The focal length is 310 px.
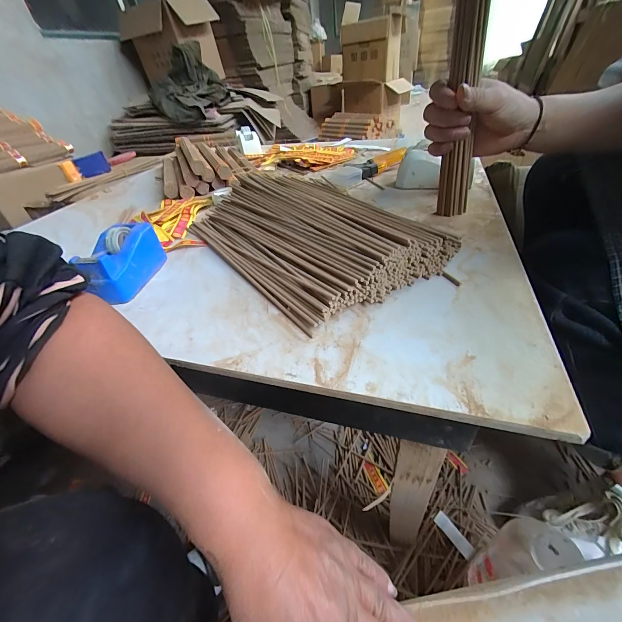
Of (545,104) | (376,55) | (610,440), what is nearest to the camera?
(545,104)

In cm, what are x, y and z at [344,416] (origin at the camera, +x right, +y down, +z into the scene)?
(3.2, 10.2, 29.4)

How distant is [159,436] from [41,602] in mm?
84

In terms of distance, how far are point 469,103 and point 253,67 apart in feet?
7.591

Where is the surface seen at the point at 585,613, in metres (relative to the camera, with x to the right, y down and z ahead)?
(0.187, 0.207, 0.209)

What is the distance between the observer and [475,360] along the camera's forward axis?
226mm

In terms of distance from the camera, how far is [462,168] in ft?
1.200

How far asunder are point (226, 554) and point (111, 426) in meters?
0.099

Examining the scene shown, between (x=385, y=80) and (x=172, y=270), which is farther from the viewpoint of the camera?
(x=385, y=80)

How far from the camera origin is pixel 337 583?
190mm

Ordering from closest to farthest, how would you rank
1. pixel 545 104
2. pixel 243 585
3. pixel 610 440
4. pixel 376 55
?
pixel 243 585 < pixel 545 104 < pixel 610 440 < pixel 376 55

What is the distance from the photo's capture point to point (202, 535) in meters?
0.173

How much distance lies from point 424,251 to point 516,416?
0.165 metres

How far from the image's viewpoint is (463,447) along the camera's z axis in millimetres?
270

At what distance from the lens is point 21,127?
3.385 ft

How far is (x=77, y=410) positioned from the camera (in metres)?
0.179

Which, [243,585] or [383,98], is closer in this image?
[243,585]

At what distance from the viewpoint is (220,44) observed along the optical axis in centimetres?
196.9

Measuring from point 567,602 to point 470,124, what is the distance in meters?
0.416

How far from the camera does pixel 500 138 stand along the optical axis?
35.1 centimetres

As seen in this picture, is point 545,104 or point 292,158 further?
point 292,158

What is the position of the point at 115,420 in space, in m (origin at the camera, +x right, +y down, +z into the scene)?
(-0.117, 0.065, 0.182)

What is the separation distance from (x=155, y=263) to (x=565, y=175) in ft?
1.727
